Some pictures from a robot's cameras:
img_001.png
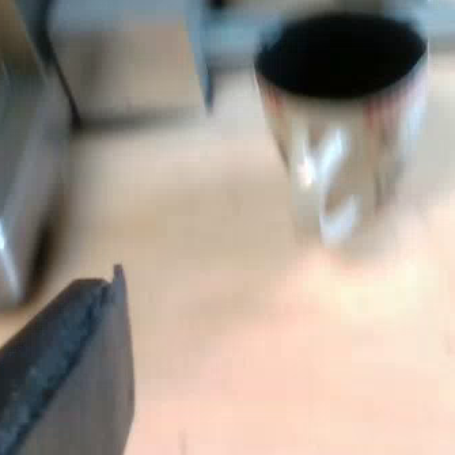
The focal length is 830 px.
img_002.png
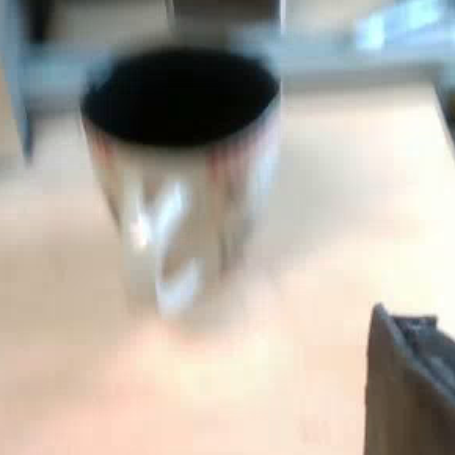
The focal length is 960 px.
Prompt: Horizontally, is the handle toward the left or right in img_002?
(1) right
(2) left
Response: (2)

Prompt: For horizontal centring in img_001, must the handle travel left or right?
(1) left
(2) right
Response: (1)

